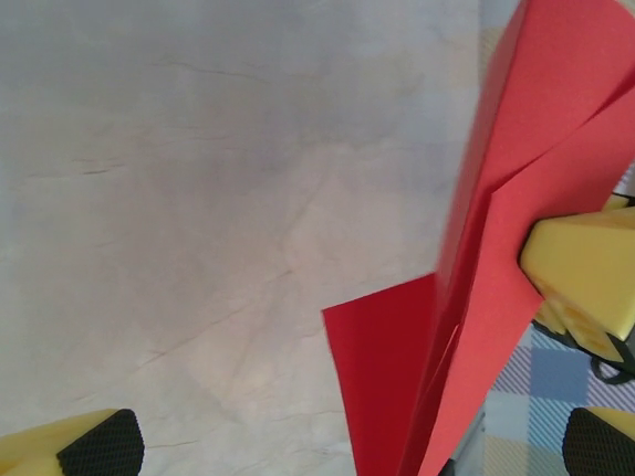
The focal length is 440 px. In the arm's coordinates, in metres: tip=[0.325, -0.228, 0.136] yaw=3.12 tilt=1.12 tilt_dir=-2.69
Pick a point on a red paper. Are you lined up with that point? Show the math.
Red paper: at (579, 91)
Spot straight below the gripper: (49, 364)
Error right in the picture ≈ 0.060 m
Error up in the picture ≈ 0.084 m
Picture right, in the arm's axes = (cos(yaw), sin(yaw)) = (cos(3.12), sin(3.12)) = (-1.000, 0.022)
Picture up, in the arm's axes = (-sin(yaw), cos(yaw)) = (-0.022, -1.000)
Move = error right × picture right + error up × picture up = 0.060 × (-1.000, 0.022) + 0.084 × (-0.022, -1.000) = (-0.062, -0.083) m
New position = tip + move = (0.325, -0.228) + (-0.062, -0.083) = (0.263, -0.311) m
Length of the move = √((-0.062)² + (-0.083)²) = 0.104 m
Lined up (within 0.02 m)? 0.104 ≥ 0.02, so no
